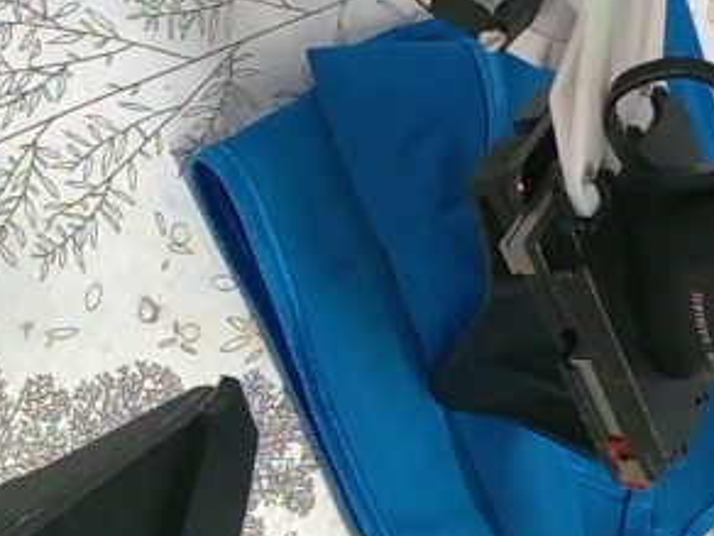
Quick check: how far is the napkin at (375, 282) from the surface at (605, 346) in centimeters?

10.9

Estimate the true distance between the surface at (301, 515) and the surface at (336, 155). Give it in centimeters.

11.2

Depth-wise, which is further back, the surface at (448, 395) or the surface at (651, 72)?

surface at (448, 395)

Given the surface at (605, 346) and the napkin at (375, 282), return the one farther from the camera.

napkin at (375, 282)

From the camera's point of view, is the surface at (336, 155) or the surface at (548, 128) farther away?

surface at (336, 155)

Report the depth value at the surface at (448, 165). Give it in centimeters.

34.4

